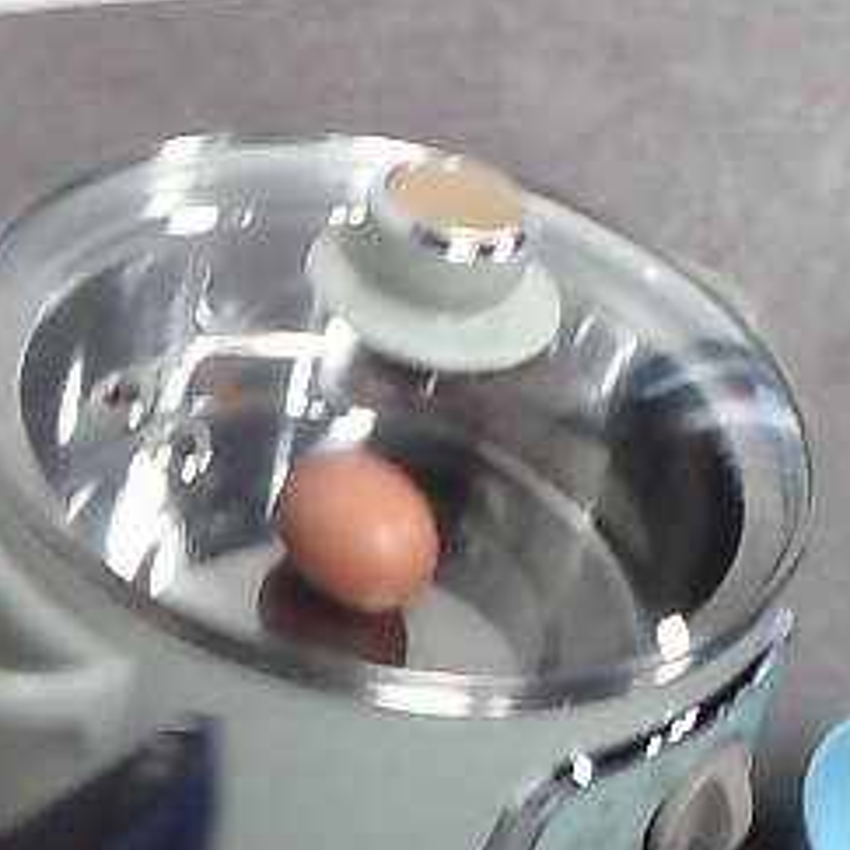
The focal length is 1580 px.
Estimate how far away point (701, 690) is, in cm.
39.2
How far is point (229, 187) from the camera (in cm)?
48.5
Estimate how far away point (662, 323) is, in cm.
50.8
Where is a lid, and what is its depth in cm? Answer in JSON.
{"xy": [222, 309], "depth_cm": 48.7}
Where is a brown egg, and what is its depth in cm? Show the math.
Position in the image: (355, 519)
Opposite edges: (281, 531), (435, 531)
Size in the image = 435 - 281 = 154 px
Actual size: about 4.7 cm
Depth = focal length * actual size / size in the image = 1580 * 4.7 / 154 = 48.2 cm
